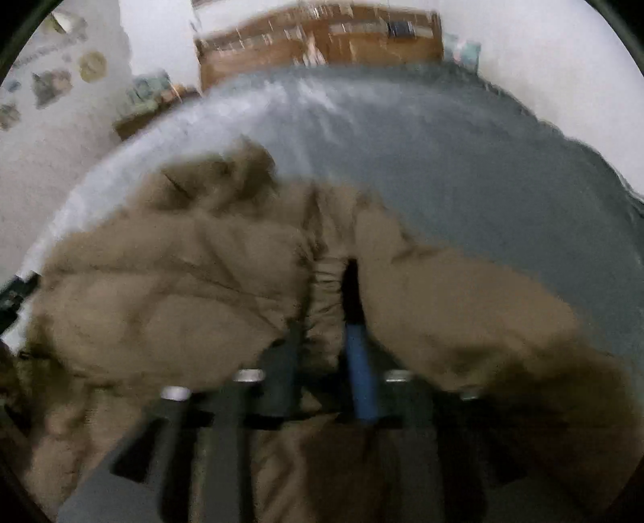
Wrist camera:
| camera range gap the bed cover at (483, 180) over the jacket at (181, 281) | 147 mm |
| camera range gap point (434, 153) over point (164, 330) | 229 mm |
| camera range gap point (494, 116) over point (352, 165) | 171 mm |
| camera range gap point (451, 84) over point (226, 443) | 776 mm |
